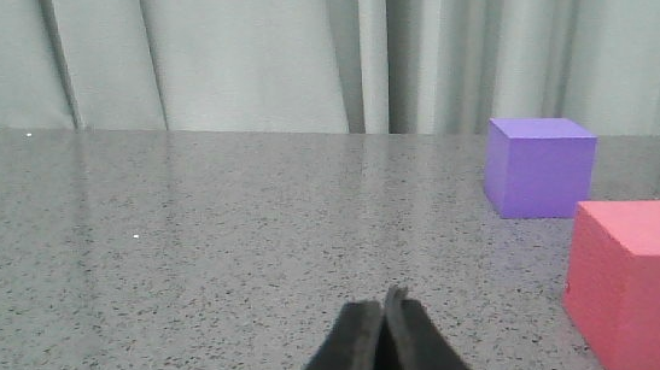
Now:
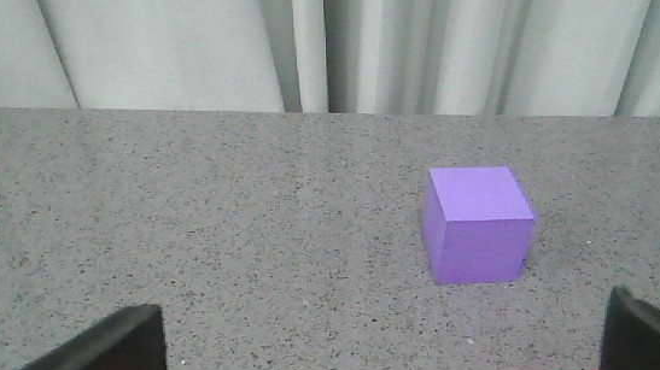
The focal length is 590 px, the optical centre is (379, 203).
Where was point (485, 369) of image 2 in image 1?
[560, 264]
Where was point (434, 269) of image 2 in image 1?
[500, 205]
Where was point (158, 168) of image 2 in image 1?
[236, 157]
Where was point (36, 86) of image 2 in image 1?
[134, 107]
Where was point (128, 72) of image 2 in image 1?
[214, 97]
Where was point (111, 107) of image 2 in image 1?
[195, 131]
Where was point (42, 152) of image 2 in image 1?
[134, 148]
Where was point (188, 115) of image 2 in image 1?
[263, 133]
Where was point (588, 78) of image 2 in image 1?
[636, 99]
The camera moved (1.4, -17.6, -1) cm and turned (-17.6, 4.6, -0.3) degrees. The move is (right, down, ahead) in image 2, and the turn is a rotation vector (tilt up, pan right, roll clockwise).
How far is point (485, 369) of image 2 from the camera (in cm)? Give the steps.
Same point in image 1: (560, 264)
Lens distortion: small
Corrected for the turn = (560, 264) rotated by (17.6, -4.6, 0.3) degrees = (511, 82)
Disparity in y = 82 - 369 = -287 px
Pixels from centre = 82 - 203 = -121 px
Depth = (focal length · move down - pixels from centre · move ahead) / disparity = (590 · (-17.6) - (-121) · (-1)) / (-287) = (-10384 - 121) / (-287) = -10505 / (-287) = 36.6 cm
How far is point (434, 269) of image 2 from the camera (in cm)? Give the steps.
Same point in image 1: (500, 205)
Lens distortion: small
Corrected for the turn = (500, 205) rotated by (17.6, -4.6, 0.3) degrees = (456, 20)
Disparity in y = 20 - 269 = -249 px
Pixels from centre = 20 - 203 = -183 px
Depth = (focal length · move down - pixels from centre · move ahead) / disparity = (590 · (-17.6) - (-183) · (-1)) / (-249) = (-10384 - 183) / (-249) = -10567 / (-249) = 42.4 cm
